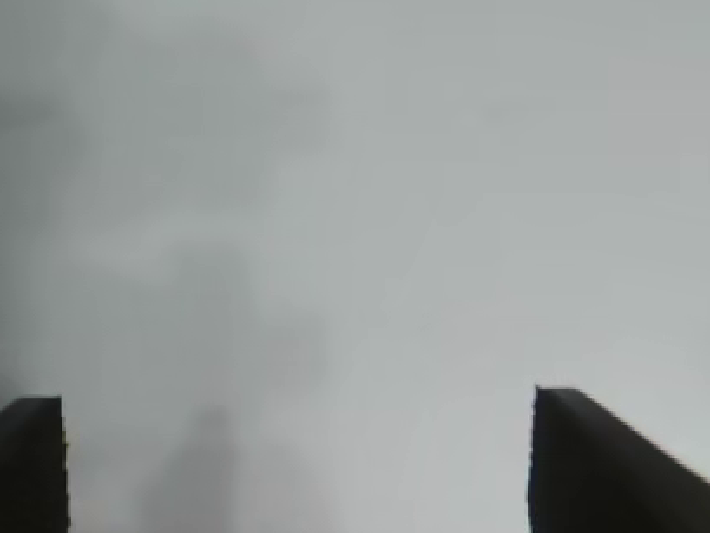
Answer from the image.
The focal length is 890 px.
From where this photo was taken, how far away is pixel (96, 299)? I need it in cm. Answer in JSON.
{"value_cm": 31.2}
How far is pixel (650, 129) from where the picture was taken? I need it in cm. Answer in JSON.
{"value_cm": 33.9}
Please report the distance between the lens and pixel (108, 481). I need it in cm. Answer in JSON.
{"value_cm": 29.3}
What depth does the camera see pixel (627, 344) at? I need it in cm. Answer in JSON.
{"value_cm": 31.3}
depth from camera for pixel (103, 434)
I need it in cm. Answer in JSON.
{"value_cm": 29.7}
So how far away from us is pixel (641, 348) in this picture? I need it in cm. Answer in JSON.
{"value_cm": 31.3}
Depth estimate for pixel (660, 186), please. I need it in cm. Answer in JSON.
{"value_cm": 33.3}
